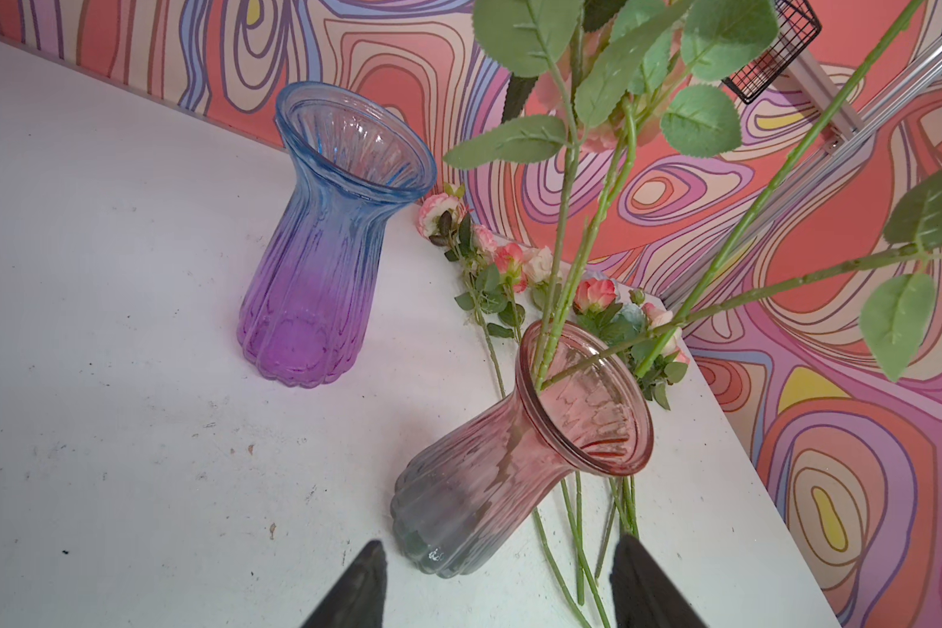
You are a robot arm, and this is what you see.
Forward gap along the tool axis between gripper tips and the vase at <361, 158> in centimetres? 25.5
the move, not forward, that aims the claw at the vase at <361, 158> in centimetres? Use signs: + is right and up. (-9.6, +6.7)
